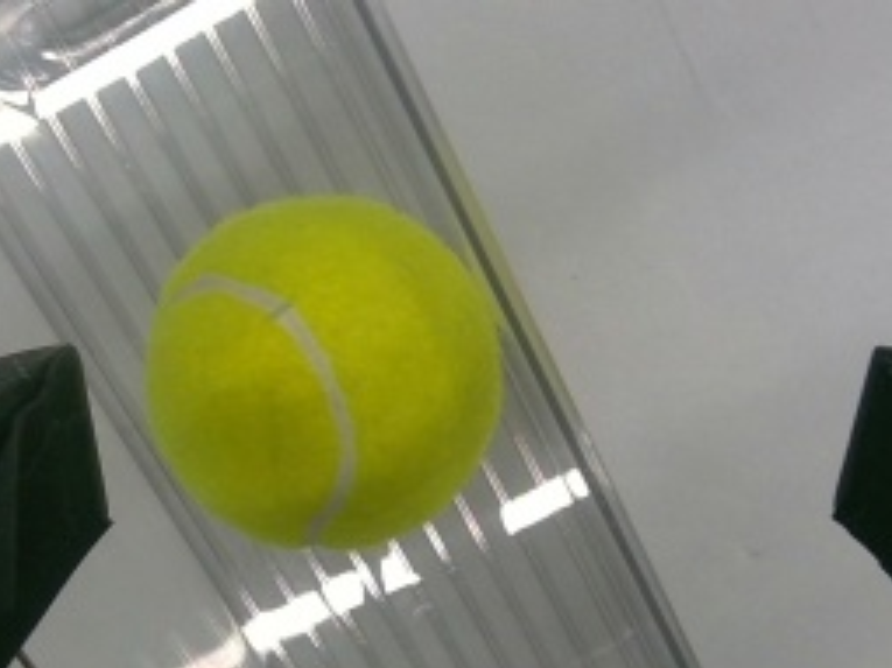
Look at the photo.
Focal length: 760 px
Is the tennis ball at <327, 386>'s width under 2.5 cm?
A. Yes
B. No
B. No
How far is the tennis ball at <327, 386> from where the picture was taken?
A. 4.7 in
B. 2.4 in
A. 4.7 in
